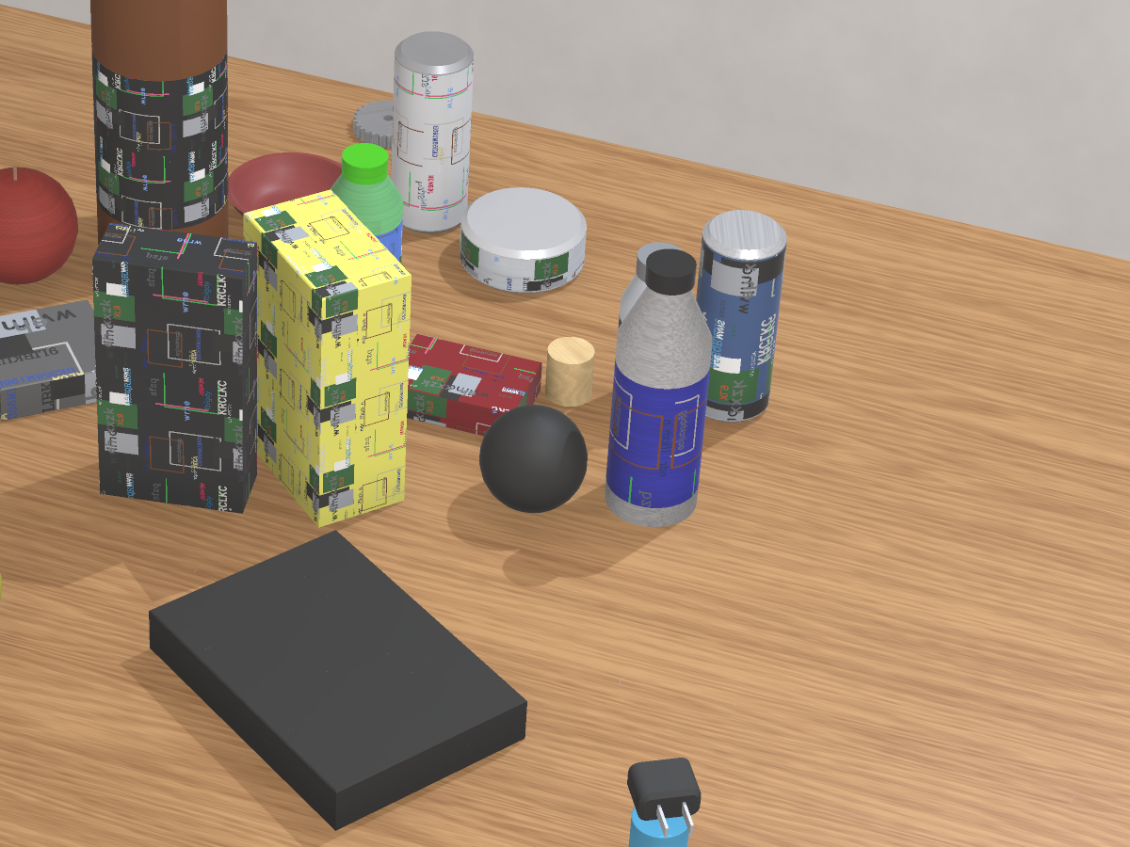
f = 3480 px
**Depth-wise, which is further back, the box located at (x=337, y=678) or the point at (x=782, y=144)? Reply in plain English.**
It would be the point at (x=782, y=144).

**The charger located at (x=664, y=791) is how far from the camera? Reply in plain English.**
About 1.71 m.

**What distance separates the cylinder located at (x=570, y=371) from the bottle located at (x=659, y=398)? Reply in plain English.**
It comes to 0.15 m.

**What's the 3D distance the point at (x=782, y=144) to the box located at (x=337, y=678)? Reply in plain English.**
That's roughly 0.81 m.

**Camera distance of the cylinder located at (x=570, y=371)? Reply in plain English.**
Somewhere near 2.22 m.

